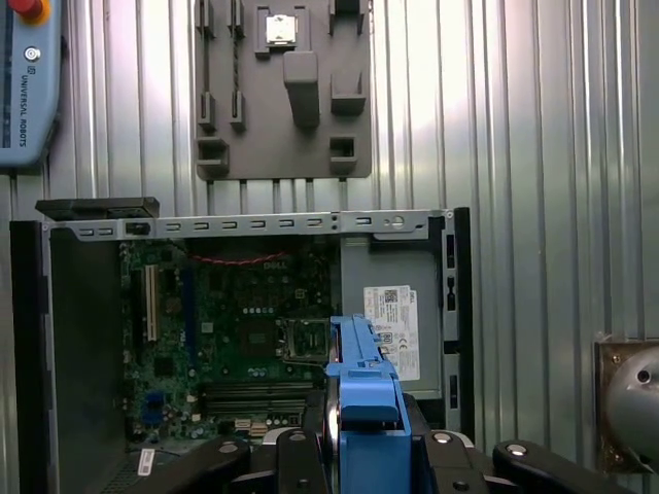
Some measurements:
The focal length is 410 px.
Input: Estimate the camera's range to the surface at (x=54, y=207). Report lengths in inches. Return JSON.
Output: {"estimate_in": 13.0}
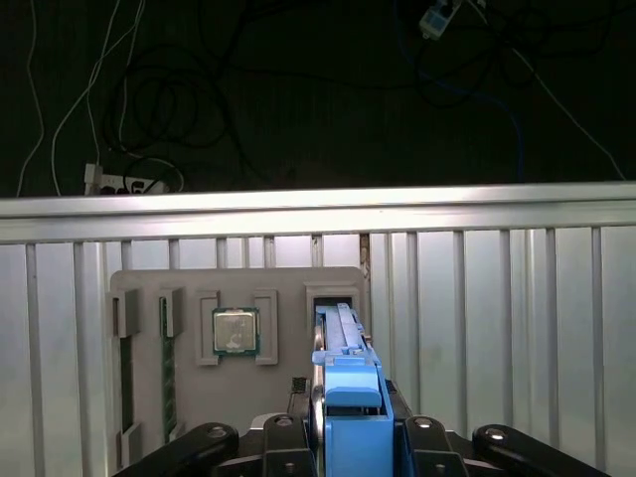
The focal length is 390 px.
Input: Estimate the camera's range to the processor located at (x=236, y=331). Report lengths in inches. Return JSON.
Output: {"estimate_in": 12.1}
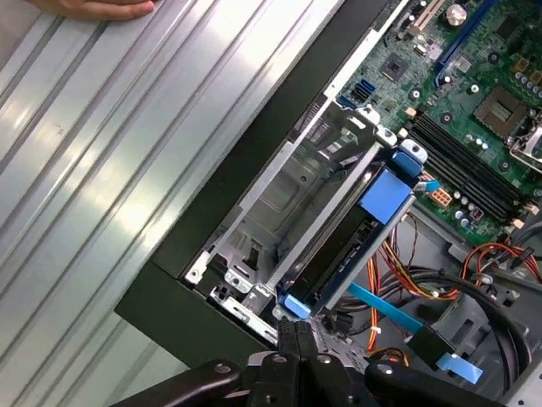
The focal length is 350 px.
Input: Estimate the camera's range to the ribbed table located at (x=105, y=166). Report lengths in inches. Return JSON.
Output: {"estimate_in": 14.1}
